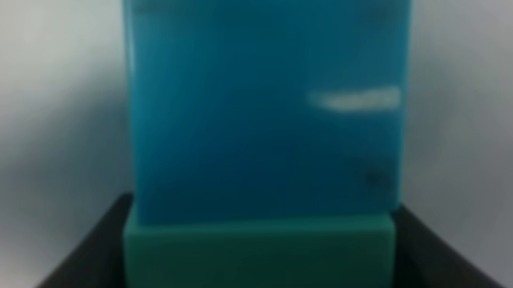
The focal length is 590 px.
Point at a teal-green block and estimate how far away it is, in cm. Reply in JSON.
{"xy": [258, 258], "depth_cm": 9.0}
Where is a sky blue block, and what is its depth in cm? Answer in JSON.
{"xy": [263, 85], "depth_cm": 8.6}
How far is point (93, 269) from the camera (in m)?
0.100
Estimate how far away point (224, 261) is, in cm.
9.0
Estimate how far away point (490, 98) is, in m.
0.126
